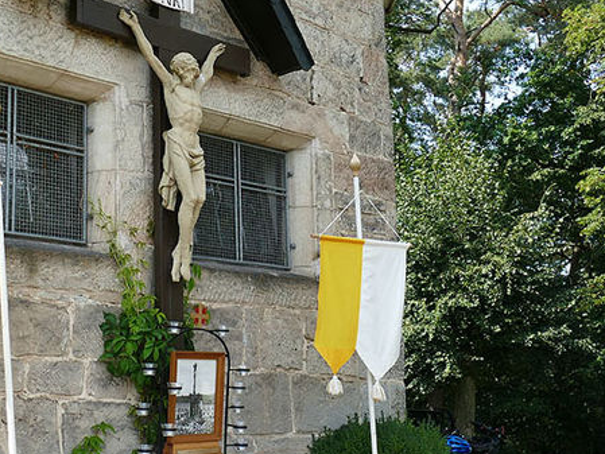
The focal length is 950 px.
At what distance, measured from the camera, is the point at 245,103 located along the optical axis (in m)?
6.41

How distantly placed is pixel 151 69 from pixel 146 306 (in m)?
1.43

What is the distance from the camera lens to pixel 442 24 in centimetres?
2362

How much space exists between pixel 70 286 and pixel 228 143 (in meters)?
1.92

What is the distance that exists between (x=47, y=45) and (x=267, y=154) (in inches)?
82.1

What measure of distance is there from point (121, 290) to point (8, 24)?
158 centimetres

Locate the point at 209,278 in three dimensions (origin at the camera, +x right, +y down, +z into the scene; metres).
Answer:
(-0.58, 0.32, 5.92)

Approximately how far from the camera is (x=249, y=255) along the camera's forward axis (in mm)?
6593

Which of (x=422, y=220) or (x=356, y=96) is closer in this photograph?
(x=356, y=96)

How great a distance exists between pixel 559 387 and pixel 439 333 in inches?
139

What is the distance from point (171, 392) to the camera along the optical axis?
512cm

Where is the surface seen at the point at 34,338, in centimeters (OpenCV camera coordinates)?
(-140, 58, 489)

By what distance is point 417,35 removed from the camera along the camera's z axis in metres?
24.4

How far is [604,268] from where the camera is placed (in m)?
18.8

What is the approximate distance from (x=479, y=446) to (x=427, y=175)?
9.34 meters

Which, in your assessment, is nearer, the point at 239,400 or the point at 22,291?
the point at 22,291

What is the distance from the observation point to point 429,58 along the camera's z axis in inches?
986

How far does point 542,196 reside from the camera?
19.8 meters

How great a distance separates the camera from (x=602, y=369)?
58.7 ft

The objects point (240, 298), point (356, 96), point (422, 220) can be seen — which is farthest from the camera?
point (422, 220)

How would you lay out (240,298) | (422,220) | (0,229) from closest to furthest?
(0,229) → (240,298) → (422,220)

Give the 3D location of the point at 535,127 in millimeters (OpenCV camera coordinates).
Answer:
(4734, -2028, 19872)

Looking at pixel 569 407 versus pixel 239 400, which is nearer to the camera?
pixel 239 400
